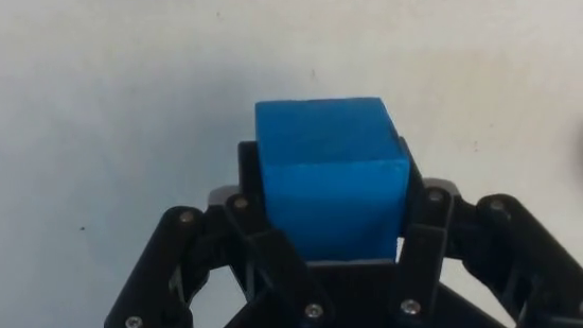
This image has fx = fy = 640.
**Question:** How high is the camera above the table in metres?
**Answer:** 0.334 metres

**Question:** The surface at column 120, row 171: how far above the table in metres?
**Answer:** 0.000 metres

